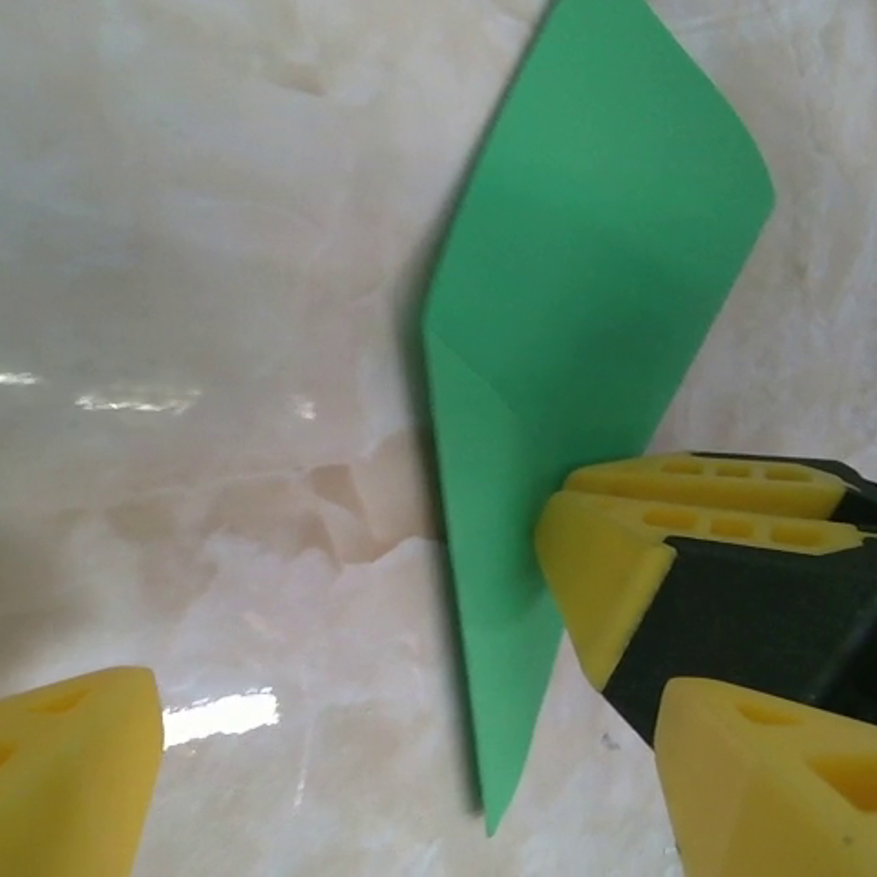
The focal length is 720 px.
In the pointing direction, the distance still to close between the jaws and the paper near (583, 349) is 10cm.
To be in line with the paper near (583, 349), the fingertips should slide 4cm right.
